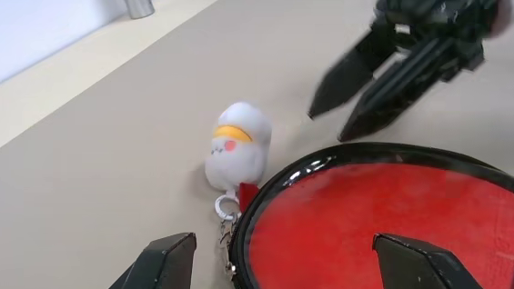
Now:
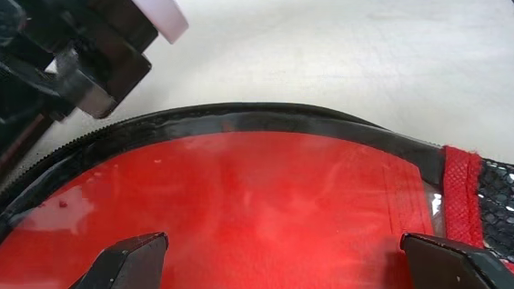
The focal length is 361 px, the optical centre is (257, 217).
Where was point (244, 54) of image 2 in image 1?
[411, 110]
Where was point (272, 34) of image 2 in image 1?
[434, 98]
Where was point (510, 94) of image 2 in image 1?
out of view
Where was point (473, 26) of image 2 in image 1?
out of view
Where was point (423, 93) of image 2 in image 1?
out of view
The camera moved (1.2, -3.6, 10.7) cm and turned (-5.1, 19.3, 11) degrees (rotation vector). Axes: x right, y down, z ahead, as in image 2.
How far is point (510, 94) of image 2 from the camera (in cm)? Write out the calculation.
In image 1: out of view, so can't triangulate
Estimated depth ≈ 17.9 cm
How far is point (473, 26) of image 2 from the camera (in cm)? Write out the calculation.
In image 1: out of view, so can't triangulate
Estimated depth ≈ 22.2 cm
